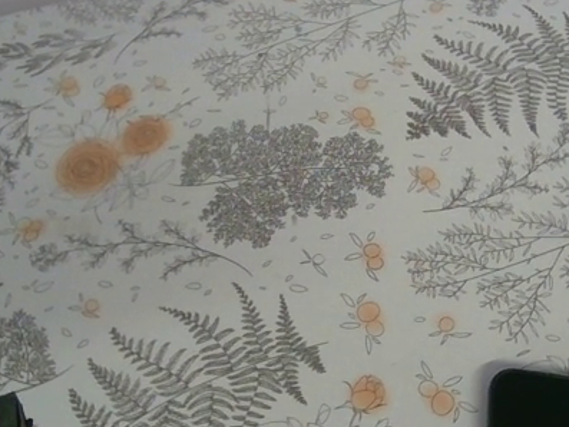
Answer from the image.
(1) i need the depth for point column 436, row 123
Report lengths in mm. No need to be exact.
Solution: Approximately 395 mm
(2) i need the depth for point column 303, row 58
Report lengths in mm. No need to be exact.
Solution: Approximately 425 mm
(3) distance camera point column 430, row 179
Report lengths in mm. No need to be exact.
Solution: Approximately 377 mm
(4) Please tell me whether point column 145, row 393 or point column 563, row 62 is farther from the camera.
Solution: Point column 563, row 62
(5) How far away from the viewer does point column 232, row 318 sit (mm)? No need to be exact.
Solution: Approximately 345 mm
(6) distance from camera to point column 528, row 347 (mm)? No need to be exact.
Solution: Approximately 327 mm
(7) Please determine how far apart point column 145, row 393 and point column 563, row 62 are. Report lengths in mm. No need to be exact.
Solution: Approximately 337 mm
